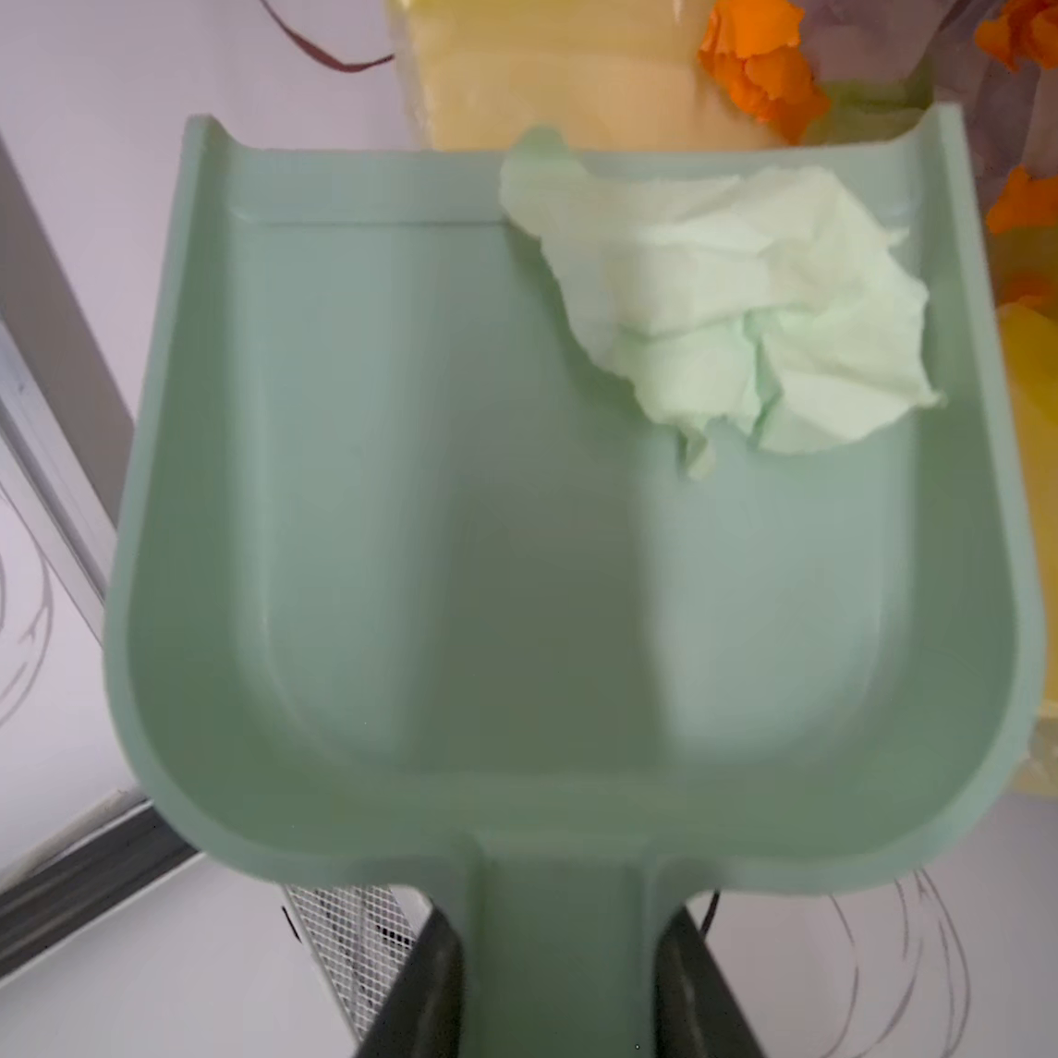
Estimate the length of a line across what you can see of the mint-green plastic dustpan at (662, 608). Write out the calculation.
True span ≈ 13.9 cm
Edge pixels: (108, 617), (1039, 602)
Span in the image = sqrt((1039 - 108)^2 + (617 - 602)^2) = 931 px
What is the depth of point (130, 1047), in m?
0.323
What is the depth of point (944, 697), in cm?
10.1
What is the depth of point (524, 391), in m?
0.124
